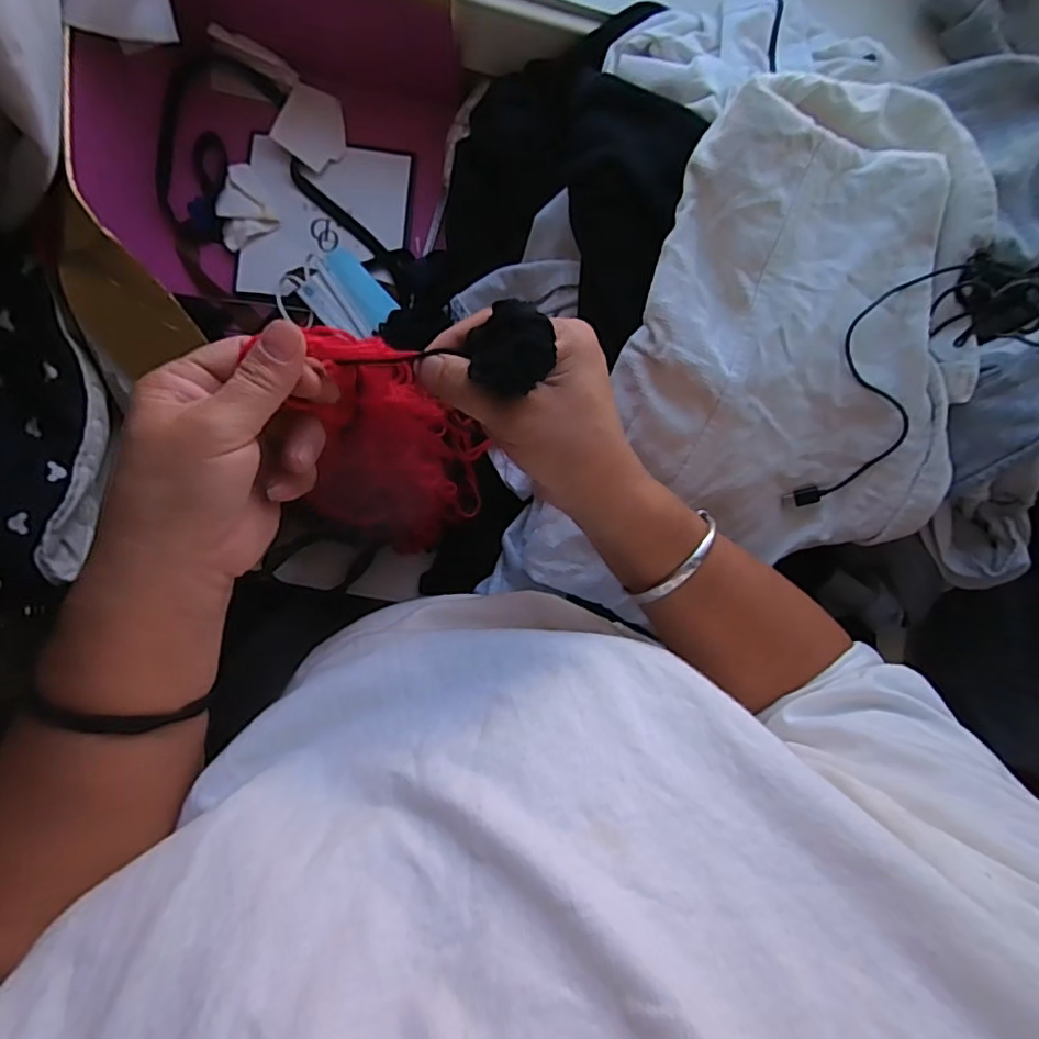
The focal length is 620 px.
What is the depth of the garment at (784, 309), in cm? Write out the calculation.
Opposite edges: (781, 72), (781, 558)
Physical span ≈ 30.1 cm
Span in the image = 558 - 72 = 486 px
Depth = focal length * physical span / span in the image = 620 * 30.1 / 486 = 38.4 cm
